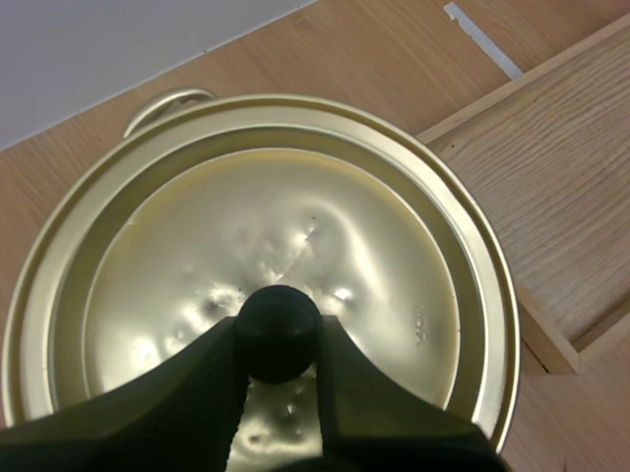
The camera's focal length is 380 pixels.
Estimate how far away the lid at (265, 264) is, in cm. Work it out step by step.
Actual size ≈ 17.2 cm
Endpoints: (31, 253), (509, 277)
Apparent size = √((509 - 31)² + (277 - 253)²) = 479 px
Distance = focal length × actual size / apparent size = 380 × 17.2 / 479 = 13.6 cm
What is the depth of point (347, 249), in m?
0.146
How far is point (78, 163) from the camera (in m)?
0.248
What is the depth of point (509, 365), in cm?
14.1
